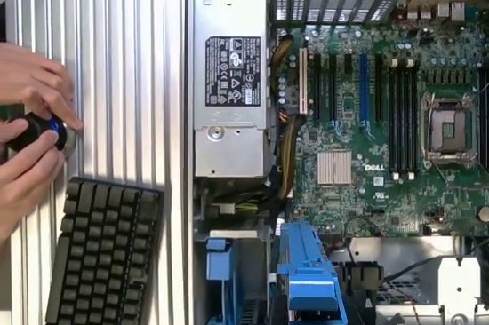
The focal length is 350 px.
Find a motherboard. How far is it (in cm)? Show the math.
Position in the image: (405, 147)
Opposite edges: (394, 20), (398, 235)
Apparent size = √((398 - 394)² + (235 - 20)²) = 215 px
Real size ≈ 29.1 cm
Depth = focal length · real size / apparent size = 350 · 29.1 / 215 = 47.4 cm
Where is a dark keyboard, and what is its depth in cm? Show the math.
Position in the image: (108, 243)
Opposite edges: (52, 276), (144, 293)
Apparent size = √((144 - 52)² + (293 - 276)²) = 94 px
Real size ≈ 12.3 cm
Depth = focal length · real size / apparent size = 350 · 12.3 / 94 = 45.8 cm
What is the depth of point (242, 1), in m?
0.32
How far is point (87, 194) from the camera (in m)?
0.45
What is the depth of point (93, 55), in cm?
48.5
